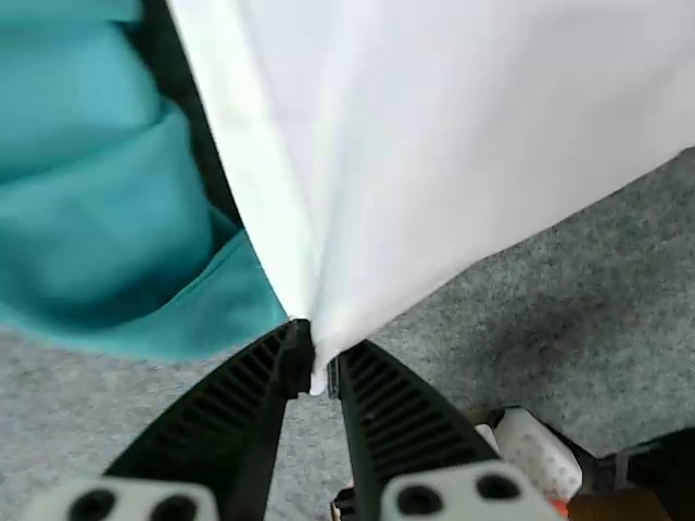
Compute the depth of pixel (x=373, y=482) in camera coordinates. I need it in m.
The camera is 0.081m from pixel (x=373, y=482).

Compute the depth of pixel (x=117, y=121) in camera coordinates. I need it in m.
The camera is 0.143m from pixel (x=117, y=121).

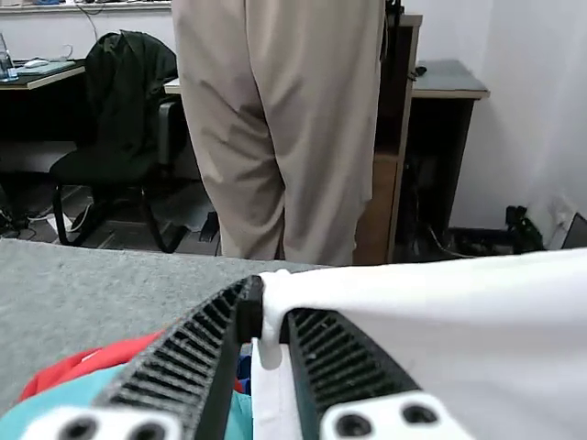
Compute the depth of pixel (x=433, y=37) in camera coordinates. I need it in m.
The camera is 1.536m from pixel (x=433, y=37).

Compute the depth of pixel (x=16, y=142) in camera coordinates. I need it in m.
The camera is 2.035m from pixel (x=16, y=142).

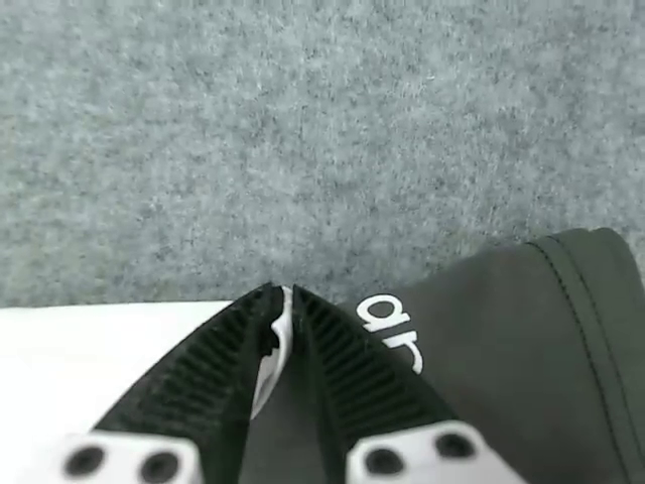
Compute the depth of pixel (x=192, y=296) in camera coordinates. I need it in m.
The camera is 0.144m from pixel (x=192, y=296).

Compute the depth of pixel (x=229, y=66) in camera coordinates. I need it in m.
The camera is 0.146m from pixel (x=229, y=66).

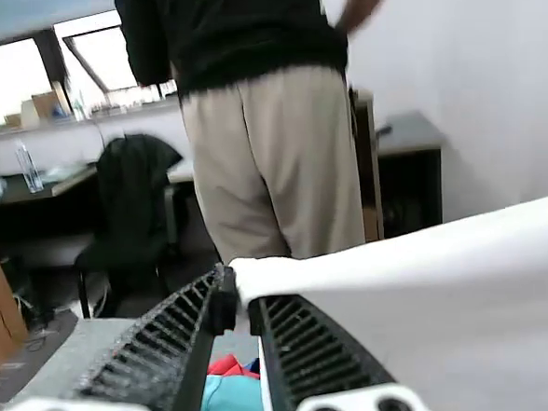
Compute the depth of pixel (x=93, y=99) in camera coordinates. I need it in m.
The camera is 2.321m from pixel (x=93, y=99).

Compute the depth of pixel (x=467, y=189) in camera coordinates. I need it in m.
The camera is 1.805m from pixel (x=467, y=189).

